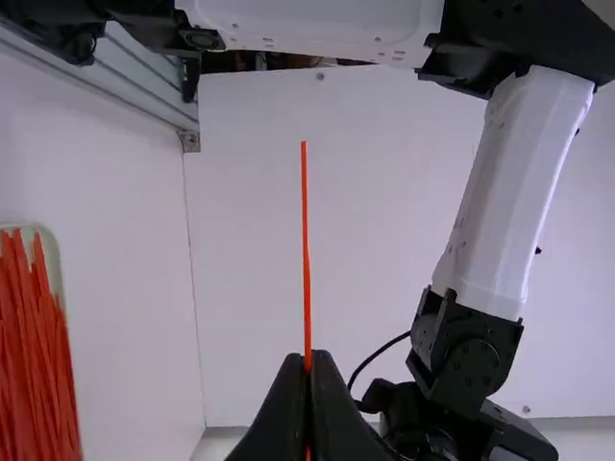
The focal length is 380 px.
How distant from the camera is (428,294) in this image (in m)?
0.312

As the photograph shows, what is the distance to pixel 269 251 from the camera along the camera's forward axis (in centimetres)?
79.7

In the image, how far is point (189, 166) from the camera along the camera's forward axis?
78.2 cm

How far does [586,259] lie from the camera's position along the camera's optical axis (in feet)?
2.569

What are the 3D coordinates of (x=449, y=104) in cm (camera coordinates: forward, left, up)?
(76.1, -28.5, 26.6)

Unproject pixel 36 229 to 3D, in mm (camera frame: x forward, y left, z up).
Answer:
(366, 267, 6)

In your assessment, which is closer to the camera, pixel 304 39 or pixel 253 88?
pixel 304 39

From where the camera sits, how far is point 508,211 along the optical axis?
0.874ft

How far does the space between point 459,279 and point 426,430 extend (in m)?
0.108

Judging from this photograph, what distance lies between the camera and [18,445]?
0.328 metres

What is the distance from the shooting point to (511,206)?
26.6 cm

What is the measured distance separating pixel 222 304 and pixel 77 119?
0.478 metres

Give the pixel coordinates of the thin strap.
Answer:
[305, 278]

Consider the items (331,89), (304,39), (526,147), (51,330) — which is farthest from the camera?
(331,89)

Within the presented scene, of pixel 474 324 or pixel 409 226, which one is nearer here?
pixel 474 324

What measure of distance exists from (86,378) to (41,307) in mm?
119

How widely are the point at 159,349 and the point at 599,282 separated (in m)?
0.883

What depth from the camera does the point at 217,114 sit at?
0.771m
